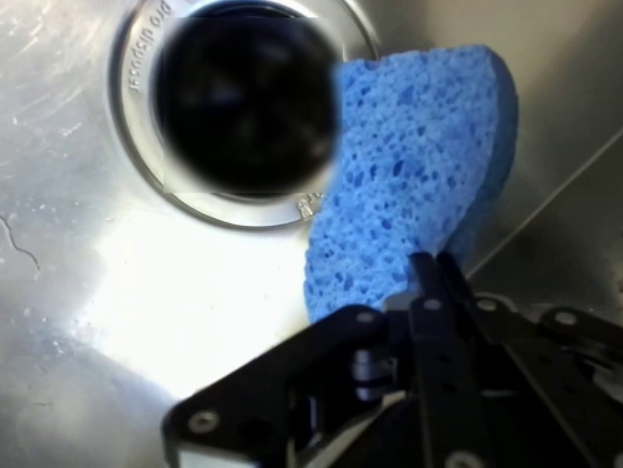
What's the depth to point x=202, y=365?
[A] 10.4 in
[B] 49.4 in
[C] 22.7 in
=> [A] 10.4 in
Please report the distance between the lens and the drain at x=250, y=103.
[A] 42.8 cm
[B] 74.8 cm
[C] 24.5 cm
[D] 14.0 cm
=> [C] 24.5 cm
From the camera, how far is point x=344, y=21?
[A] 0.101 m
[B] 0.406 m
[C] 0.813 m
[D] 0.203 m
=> [D] 0.203 m
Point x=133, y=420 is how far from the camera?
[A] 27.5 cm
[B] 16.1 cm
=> [A] 27.5 cm
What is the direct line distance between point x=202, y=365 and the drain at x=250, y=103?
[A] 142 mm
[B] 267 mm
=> [A] 142 mm
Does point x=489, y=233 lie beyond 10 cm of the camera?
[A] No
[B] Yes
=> [B] Yes
